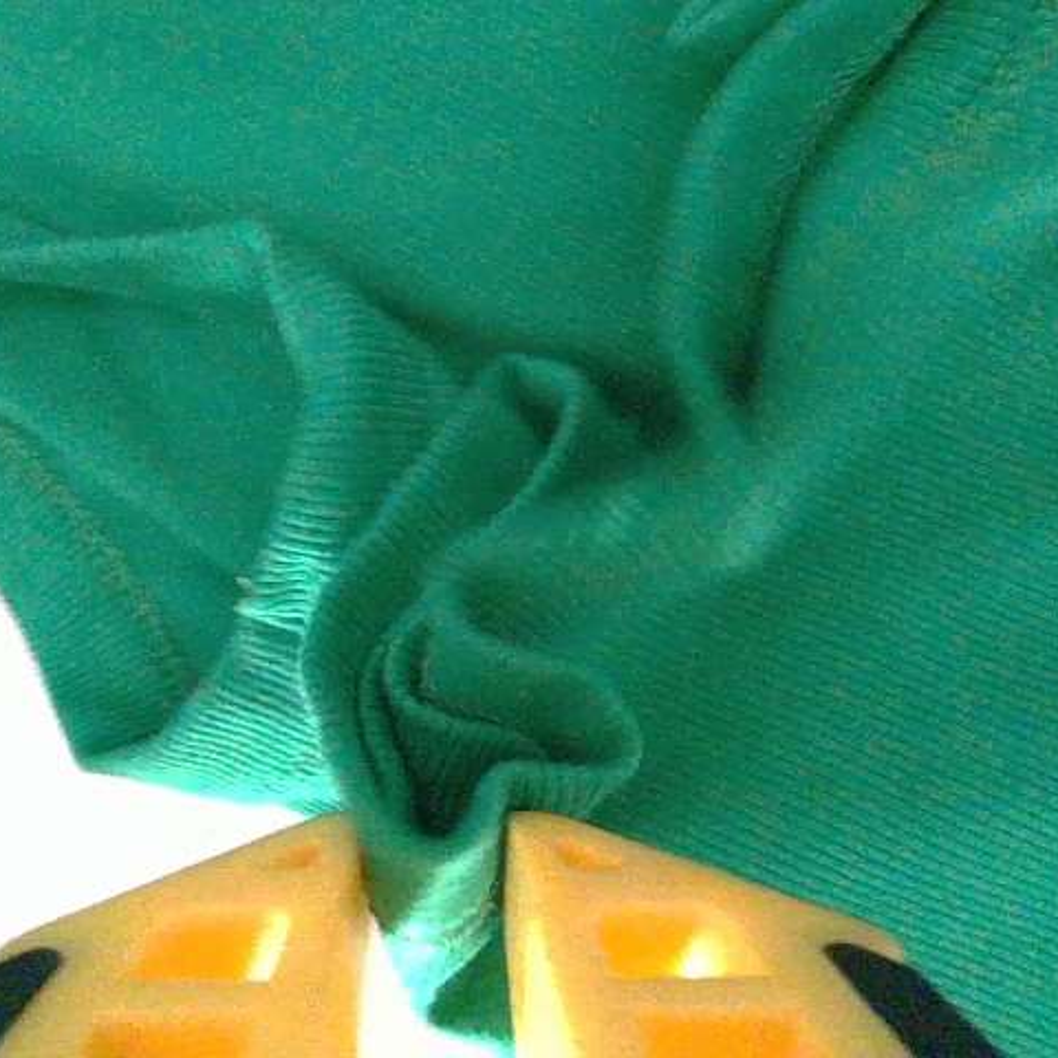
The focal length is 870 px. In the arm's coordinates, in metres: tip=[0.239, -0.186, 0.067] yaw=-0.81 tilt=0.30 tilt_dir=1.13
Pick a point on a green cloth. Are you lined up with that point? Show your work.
Green cloth: at (468, 728)
Spot straight below the gripper: (439, 859)
Gap right in the image ≈ 0.002 m
Gap up in the image ≈ 0.014 m
Image right, in the arm's axes = (cos(yaw), sin(yaw)) = (cos(-0.81), sin(-0.81)) = (0.689, -0.724)
Image up, in the arm's axes = (-sin(yaw), cos(yaw)) = (0.724, 0.689)
Move = gap right × image right + gap up × image up = 0.002 × (0.689, -0.724) + 0.014 × (0.724, 0.689) = (0.012, 0.008) m
Goal = tip + move = (0.239, -0.186) + (0.012, 0.008) = (0.251, -0.178) m
Distance to move = √(0.012² + 0.008²) = 0.014 m
Lined up (within 0.02 m)? 0.014 < 0.02, so yes
